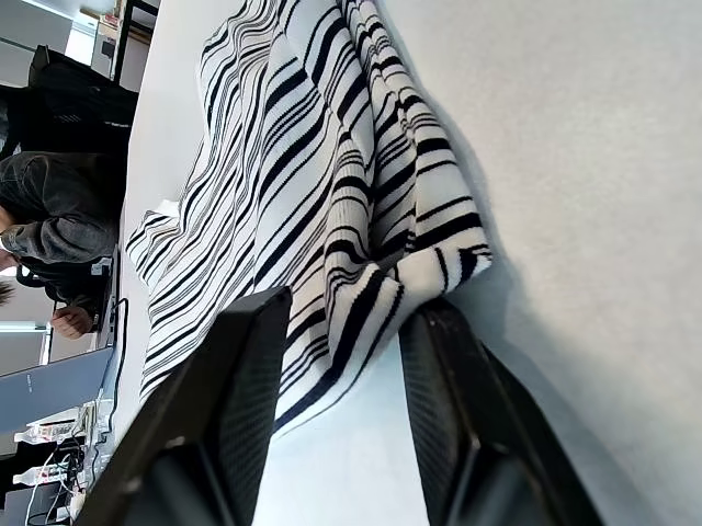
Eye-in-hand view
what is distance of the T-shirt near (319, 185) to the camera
0.137 metres.
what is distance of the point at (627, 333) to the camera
0.065 metres.
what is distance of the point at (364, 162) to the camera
0.112 metres.
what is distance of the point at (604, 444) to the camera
0.065 metres.
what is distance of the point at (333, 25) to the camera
0.145 metres.
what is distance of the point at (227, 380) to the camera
0.060 metres.
